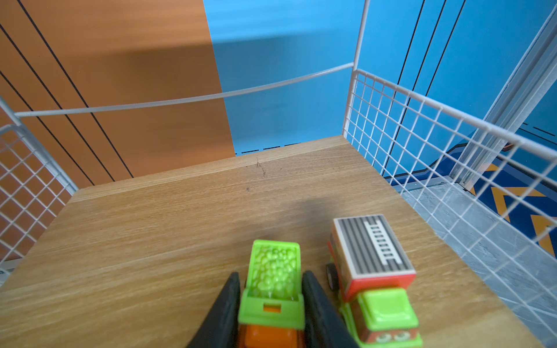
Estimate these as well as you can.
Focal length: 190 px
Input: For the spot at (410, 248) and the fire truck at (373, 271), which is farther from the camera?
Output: The spot at (410, 248) sits farther back.
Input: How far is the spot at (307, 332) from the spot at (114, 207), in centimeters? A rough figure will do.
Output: Somewhere around 19 cm.
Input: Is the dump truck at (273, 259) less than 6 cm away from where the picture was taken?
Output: Nope.
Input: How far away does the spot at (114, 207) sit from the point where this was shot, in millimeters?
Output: 176 mm from the camera.
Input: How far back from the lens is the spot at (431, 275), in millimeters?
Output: Maybe 110 mm.
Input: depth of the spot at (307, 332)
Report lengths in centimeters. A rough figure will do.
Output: Maybe 8 cm.
